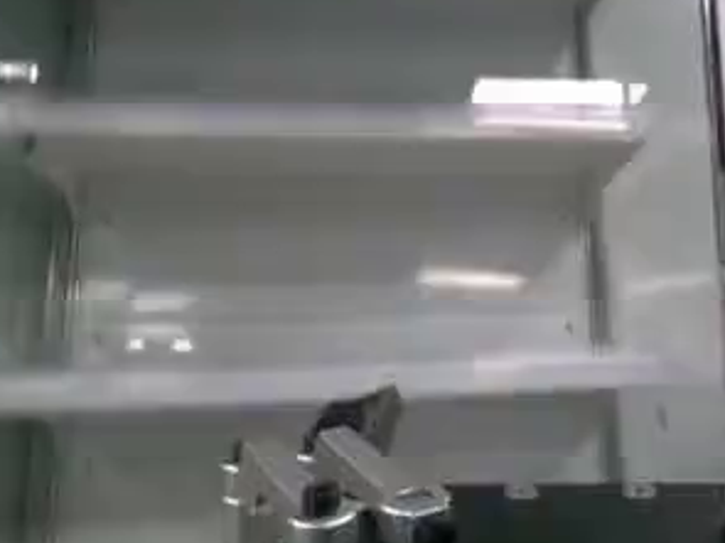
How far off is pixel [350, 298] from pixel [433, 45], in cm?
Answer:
Approx. 50.8 cm
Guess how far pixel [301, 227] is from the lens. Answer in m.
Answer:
Approx. 1.455 m
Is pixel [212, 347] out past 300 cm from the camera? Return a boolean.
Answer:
False
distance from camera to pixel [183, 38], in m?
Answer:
Approx. 1.508 m
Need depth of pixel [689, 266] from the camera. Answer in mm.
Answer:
Approx. 1045 mm
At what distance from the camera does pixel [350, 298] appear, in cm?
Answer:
Approx. 144.4 cm
